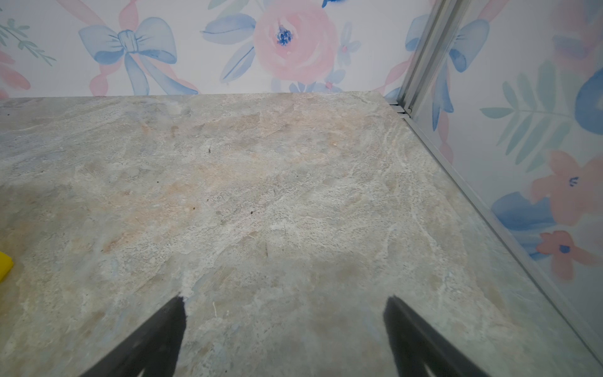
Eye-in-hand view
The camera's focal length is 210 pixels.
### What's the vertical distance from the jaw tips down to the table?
8.2 cm.

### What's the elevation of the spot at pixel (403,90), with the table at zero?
0.0 cm.

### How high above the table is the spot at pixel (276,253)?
0.0 cm.

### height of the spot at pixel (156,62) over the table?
4.8 cm.

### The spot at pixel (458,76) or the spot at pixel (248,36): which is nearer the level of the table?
The spot at pixel (458,76).

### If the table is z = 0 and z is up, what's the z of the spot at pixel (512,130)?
4.1 cm.

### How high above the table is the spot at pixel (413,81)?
2.2 cm.

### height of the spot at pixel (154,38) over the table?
7.9 cm.

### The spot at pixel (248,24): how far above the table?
9.8 cm.

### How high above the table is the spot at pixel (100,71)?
3.4 cm.

